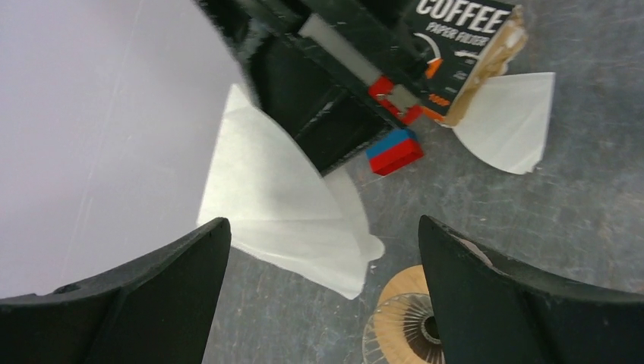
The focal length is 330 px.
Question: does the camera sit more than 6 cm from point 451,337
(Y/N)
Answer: Y

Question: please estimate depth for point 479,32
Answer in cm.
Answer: ~35.3 cm

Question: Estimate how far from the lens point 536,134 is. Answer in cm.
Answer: ~34.5 cm

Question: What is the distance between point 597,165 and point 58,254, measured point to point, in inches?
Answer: ~29.6 in

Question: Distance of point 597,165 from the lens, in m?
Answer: ~0.321 m

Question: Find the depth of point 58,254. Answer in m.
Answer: ~0.535 m

